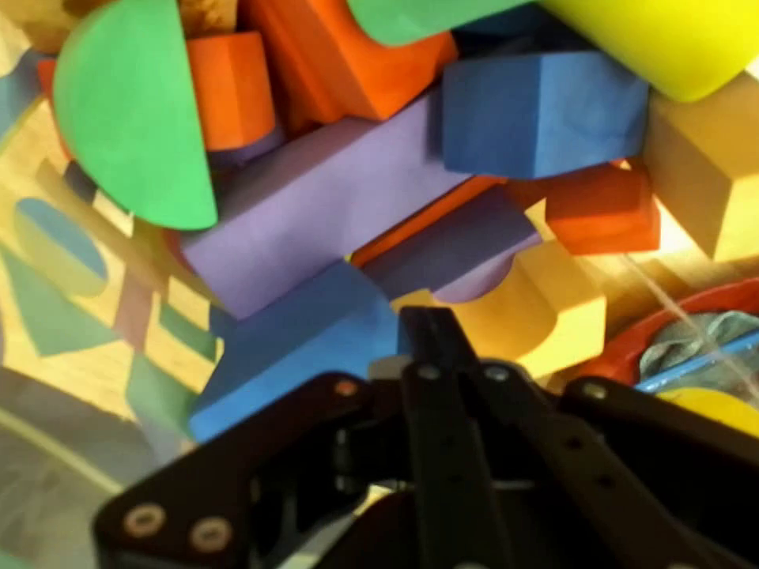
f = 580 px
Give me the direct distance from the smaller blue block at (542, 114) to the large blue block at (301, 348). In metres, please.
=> About 0.11 metres
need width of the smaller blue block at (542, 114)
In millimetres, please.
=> About 39 millimetres
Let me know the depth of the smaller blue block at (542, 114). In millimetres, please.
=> About 185 millimetres
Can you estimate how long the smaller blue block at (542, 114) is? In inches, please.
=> About 3 inches
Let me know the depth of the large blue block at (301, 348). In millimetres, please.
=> About 195 millimetres
